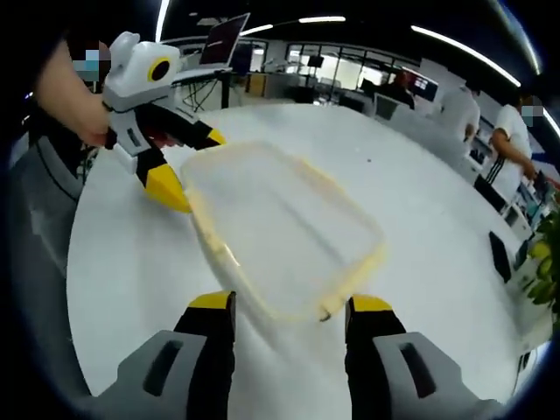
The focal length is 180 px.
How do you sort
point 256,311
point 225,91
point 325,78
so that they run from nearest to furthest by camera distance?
point 256,311 < point 225,91 < point 325,78

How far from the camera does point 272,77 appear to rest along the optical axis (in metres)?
4.045

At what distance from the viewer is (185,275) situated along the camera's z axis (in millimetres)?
147

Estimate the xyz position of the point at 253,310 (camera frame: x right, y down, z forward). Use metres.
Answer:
(-0.028, 0.080, 0.137)

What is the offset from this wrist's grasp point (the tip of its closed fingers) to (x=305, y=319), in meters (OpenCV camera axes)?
(0.004, 0.033, 0.008)

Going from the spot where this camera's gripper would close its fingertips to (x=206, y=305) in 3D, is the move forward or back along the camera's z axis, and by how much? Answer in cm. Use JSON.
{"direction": "back", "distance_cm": 4.5}

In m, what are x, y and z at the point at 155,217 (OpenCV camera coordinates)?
(-0.163, 0.005, 0.187)

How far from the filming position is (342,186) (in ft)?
0.927

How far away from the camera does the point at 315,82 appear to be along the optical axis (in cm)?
426.1

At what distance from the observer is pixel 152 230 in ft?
0.568

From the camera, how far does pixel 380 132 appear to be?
0.631m

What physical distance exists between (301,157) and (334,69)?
5585mm

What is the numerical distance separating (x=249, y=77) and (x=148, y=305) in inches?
221.05

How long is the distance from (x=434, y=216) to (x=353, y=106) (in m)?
4.637

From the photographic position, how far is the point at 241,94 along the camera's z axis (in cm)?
419.7

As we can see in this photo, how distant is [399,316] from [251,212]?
0.658ft

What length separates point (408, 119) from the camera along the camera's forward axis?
74.2cm

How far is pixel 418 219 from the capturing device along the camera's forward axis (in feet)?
0.842

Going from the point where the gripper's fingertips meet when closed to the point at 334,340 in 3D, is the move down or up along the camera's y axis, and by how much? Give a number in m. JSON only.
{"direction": "down", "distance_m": 0.051}

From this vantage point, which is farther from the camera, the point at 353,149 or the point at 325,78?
the point at 325,78

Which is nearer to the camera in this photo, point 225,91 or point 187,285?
point 187,285

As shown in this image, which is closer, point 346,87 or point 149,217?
point 149,217

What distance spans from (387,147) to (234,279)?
56.0cm

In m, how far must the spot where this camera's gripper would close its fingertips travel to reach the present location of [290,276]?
0.037

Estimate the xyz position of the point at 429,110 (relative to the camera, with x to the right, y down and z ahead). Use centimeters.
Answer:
(231.5, -167.8, 201.2)

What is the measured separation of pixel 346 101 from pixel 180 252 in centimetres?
492.8

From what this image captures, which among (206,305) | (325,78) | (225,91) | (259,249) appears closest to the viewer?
(206,305)
